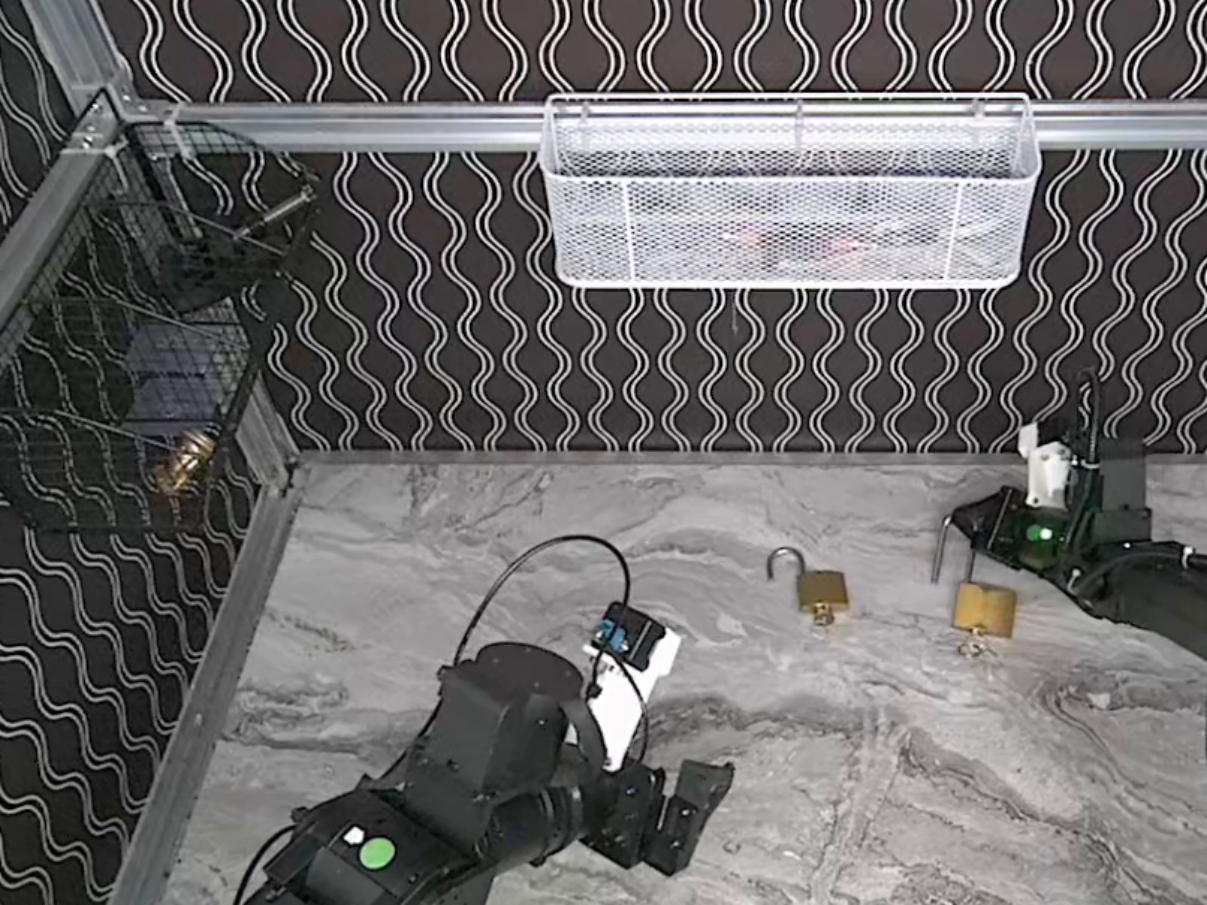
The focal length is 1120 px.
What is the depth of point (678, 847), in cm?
66.4
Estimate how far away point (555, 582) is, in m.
1.120
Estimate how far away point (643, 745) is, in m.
1.015
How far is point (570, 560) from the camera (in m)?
1.143
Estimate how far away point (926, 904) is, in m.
0.914
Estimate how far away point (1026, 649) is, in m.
1.069
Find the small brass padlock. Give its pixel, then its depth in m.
(820, 594), 1.110 m
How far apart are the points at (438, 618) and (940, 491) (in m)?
0.539
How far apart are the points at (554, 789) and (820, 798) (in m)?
0.402
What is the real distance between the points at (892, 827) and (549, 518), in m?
0.490
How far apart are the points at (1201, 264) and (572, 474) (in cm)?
67.8
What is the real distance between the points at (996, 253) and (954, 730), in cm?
41.9
